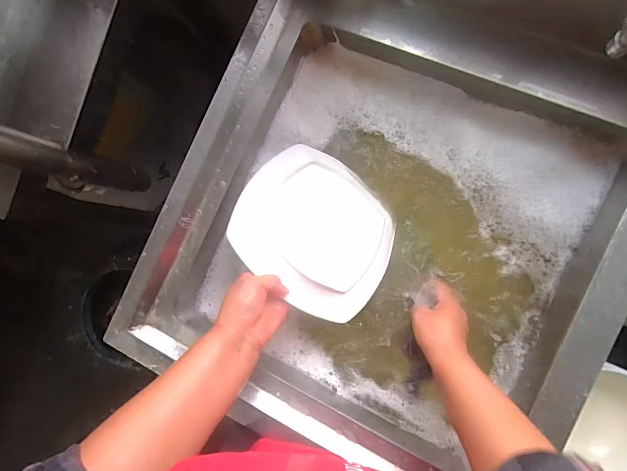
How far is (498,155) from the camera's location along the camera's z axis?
52.7 cm

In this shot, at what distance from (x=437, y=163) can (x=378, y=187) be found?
97mm

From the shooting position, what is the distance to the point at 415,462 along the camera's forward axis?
1.532 ft

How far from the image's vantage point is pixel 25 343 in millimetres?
1796

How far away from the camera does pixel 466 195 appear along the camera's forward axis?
1.765 ft

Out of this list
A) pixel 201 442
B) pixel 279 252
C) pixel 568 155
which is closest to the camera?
pixel 201 442

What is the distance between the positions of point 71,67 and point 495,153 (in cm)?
62.2

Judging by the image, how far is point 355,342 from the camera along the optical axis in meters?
0.568

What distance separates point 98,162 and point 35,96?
11.5 cm

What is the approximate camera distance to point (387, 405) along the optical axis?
21.80 inches

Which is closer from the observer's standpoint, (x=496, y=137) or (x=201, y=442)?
(x=201, y=442)

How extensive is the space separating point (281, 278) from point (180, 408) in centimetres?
18.6

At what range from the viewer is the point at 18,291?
1.744 metres

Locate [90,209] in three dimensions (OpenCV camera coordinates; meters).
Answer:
(-1.151, -0.133, 1.812)

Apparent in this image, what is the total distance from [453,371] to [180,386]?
312 millimetres

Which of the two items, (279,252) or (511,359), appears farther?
(511,359)

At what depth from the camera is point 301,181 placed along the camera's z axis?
1.671ft

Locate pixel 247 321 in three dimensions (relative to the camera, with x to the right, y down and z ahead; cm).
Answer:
(-7.7, 10.1, 41.0)

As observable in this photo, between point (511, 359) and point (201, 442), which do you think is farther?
point (511, 359)

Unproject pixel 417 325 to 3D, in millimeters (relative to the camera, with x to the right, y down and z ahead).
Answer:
(146, 127, 491)

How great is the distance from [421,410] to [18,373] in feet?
6.902

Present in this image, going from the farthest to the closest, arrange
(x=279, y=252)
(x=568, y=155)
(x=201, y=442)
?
1. (x=568, y=155)
2. (x=279, y=252)
3. (x=201, y=442)

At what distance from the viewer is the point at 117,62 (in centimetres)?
50.6
